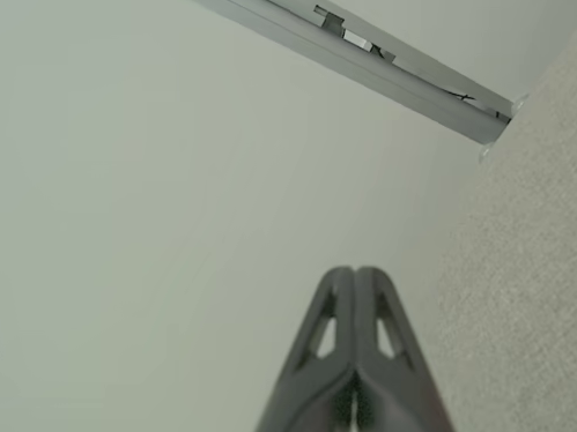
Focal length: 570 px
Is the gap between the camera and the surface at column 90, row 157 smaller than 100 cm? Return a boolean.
True
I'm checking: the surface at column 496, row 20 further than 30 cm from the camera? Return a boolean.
True
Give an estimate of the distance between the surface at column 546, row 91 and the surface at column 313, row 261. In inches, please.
19.8
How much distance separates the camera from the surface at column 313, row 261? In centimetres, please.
81.9
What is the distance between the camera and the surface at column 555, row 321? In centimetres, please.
23.2
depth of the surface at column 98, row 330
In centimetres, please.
95.3
